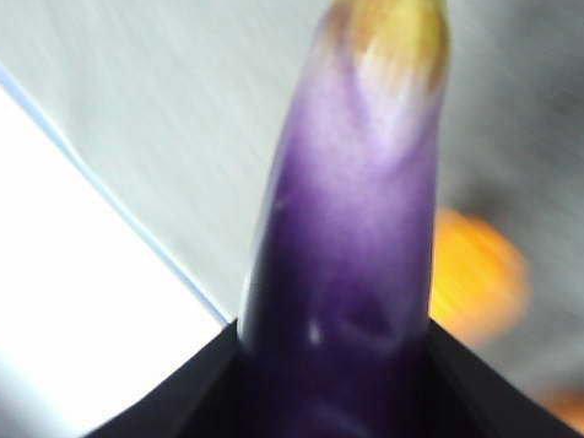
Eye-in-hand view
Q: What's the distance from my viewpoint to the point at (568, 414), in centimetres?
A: 25.1 cm.
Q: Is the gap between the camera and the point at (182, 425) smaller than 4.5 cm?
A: No.
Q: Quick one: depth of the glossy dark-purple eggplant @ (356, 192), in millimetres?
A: 82 mm.
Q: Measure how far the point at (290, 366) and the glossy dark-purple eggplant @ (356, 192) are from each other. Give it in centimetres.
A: 2.8 cm.
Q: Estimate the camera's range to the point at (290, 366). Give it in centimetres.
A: 8.2 cm.
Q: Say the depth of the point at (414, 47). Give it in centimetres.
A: 8.4 cm.
